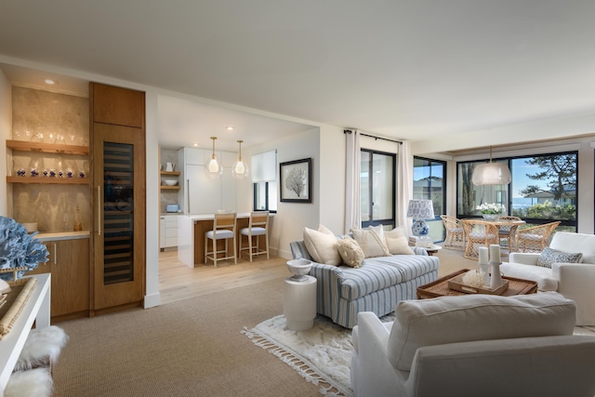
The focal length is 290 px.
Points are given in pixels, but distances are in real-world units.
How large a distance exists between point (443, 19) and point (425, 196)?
19.6ft

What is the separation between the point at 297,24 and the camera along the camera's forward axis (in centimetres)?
208

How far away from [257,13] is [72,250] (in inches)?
114

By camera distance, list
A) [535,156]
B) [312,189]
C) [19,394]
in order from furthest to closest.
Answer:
[535,156], [312,189], [19,394]

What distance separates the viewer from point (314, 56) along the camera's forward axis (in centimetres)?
255

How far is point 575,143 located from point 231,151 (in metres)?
7.44

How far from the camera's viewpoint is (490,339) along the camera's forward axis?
1064mm

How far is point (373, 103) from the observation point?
3.88 m

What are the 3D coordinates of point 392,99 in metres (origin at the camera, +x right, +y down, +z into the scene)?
(1.25, -1.29, 3.74)

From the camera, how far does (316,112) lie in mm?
4328

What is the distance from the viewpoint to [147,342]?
2486mm

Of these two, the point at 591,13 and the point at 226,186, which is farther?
the point at 226,186

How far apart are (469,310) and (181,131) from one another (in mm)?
5259

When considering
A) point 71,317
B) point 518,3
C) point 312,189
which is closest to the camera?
point 518,3

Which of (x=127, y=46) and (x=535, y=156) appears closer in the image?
(x=127, y=46)

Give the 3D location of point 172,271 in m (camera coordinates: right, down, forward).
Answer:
(-2.11, 1.24, 4.81)

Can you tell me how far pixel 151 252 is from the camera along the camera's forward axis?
330cm

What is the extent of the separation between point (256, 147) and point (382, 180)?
3011 mm

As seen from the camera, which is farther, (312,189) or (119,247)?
(312,189)

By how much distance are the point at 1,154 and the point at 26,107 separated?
68cm

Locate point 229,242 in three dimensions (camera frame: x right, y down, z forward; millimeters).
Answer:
(-1354, 866, 5656)

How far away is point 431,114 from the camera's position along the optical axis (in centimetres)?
443

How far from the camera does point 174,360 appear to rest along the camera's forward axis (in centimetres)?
222
